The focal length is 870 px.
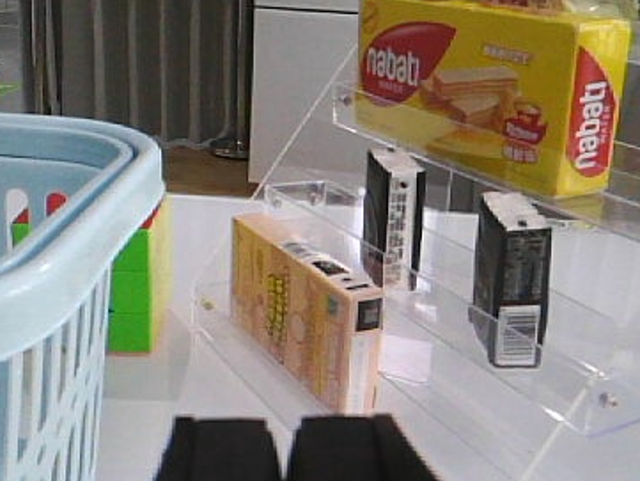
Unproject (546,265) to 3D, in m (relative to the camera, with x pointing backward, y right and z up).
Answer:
(-0.415, 0.105, -0.012)

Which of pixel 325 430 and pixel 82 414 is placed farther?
pixel 82 414

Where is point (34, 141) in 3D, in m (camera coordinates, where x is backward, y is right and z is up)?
(-0.395, -0.131, 0.046)

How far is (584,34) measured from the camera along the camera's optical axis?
433mm

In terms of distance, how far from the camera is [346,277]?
50.0 cm

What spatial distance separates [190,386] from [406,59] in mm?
246

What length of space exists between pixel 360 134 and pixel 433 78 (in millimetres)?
88

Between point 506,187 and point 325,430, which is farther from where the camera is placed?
point 506,187

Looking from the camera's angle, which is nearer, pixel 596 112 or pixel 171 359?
pixel 596 112

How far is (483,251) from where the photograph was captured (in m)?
0.441

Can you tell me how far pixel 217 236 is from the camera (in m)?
0.809

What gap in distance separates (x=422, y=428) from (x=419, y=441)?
14 millimetres

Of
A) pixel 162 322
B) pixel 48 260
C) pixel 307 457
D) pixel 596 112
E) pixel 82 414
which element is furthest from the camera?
pixel 162 322

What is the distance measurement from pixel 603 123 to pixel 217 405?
270mm

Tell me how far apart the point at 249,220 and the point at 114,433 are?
17.4cm

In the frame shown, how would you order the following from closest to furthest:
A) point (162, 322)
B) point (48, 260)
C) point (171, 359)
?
point (48, 260) → point (171, 359) → point (162, 322)

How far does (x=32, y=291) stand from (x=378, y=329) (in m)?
0.287

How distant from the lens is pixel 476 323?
43.8 centimetres

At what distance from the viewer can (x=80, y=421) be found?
354mm

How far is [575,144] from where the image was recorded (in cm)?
45.6

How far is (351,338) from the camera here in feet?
1.581

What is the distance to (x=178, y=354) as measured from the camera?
58.6 cm

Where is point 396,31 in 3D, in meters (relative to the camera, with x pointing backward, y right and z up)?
(-0.557, 0.048, 0.132)
